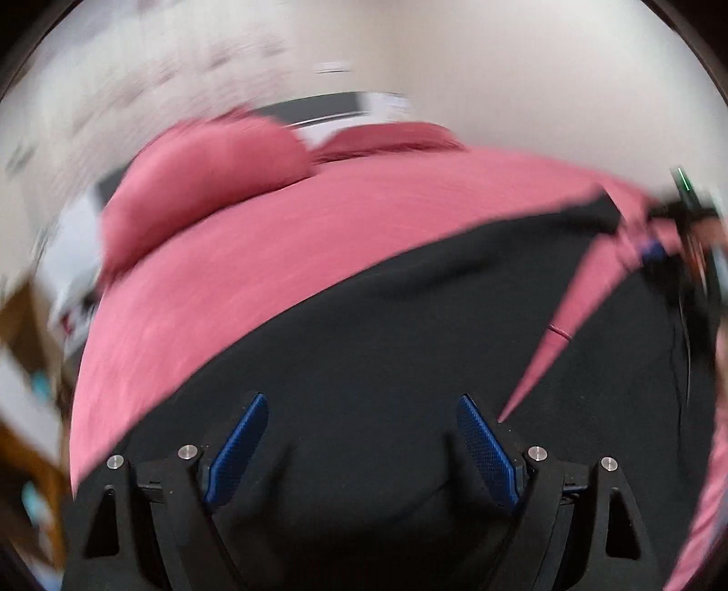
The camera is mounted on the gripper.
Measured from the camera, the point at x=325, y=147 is 1.18 m away.
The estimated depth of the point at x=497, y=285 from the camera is 0.25 m.
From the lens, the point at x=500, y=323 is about 0.22 m away.
